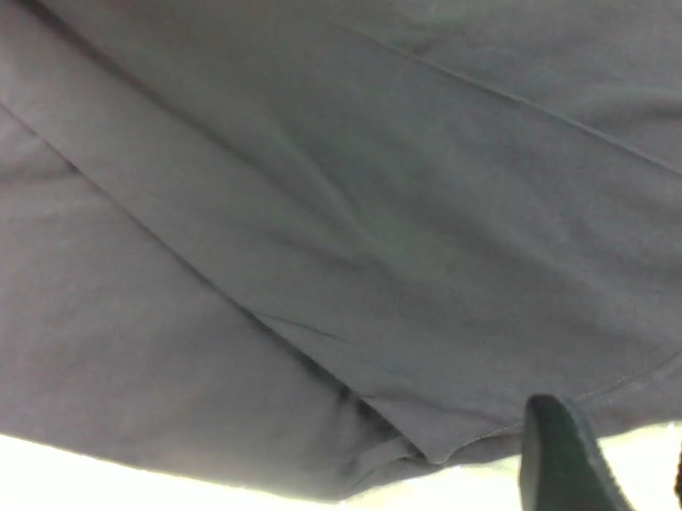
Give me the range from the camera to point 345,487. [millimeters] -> approximately 323 mm
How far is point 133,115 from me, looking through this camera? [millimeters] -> approximately 382 mm
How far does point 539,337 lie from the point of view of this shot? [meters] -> approximately 0.336 m
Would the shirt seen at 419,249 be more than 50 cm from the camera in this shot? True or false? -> false
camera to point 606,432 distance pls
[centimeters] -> approximately 32.2 cm
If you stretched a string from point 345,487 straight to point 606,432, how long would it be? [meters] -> approximately 0.130 m
